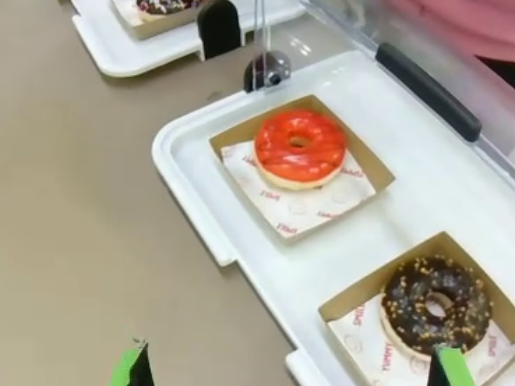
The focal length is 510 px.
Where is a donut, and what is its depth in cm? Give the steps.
Pixel: (299, 142)
Endpoints: (256, 149), (345, 149)
Apparent size = 345 - 256 = 89 px
Real size: about 8.8 cm
Depth = focal length * real size / apparent size = 510 * 8.8 / 89 = 50.4 cm
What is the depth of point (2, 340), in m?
0.413
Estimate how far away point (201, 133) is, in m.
0.530
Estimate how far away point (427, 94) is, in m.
0.302
